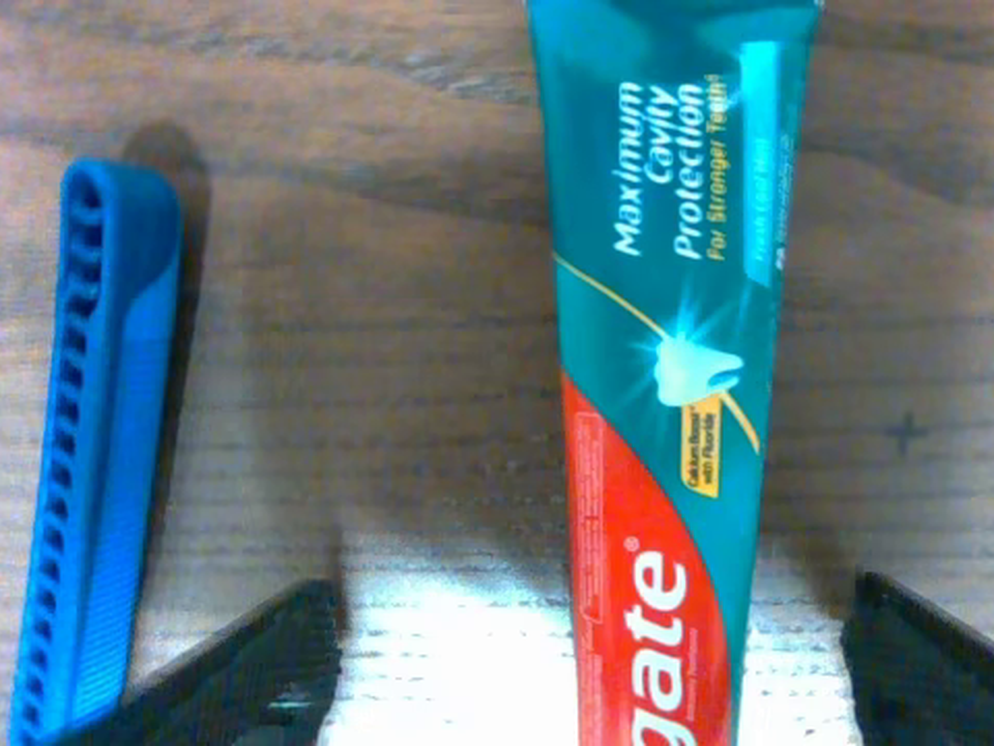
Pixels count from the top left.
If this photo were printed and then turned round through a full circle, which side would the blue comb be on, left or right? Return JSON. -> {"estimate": "left"}
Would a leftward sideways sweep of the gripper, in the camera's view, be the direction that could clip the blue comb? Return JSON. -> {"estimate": "yes"}
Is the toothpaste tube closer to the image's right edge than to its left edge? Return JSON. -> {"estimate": "yes"}
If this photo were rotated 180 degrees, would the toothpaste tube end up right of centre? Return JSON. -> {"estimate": "no"}
